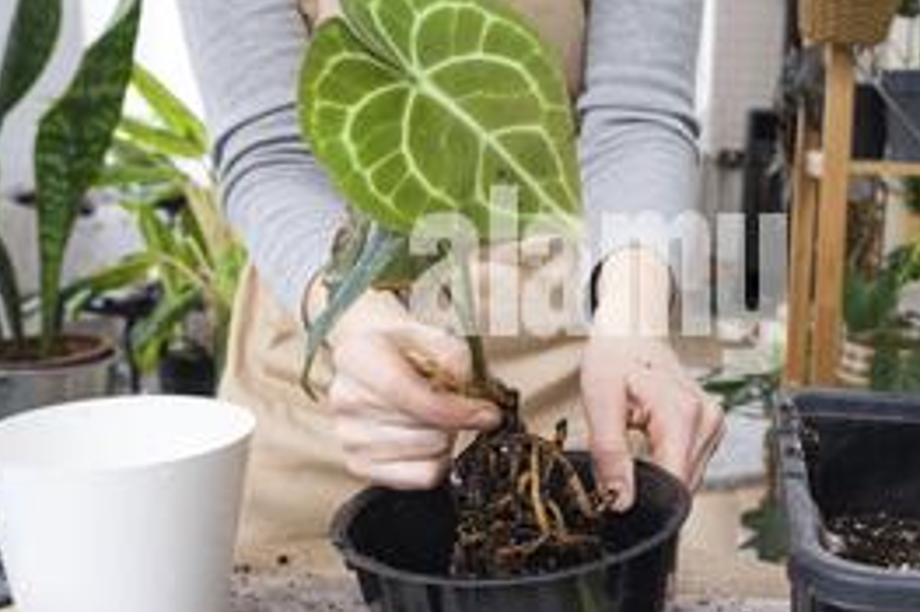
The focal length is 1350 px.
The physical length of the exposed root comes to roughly 4.5 in.
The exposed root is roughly 2.4 in across.
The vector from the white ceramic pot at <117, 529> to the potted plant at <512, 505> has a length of 7.8 in.
